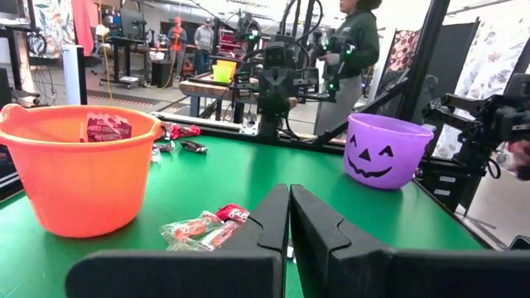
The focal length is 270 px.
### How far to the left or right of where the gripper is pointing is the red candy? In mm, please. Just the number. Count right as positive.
-240

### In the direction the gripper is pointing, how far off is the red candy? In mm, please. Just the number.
277

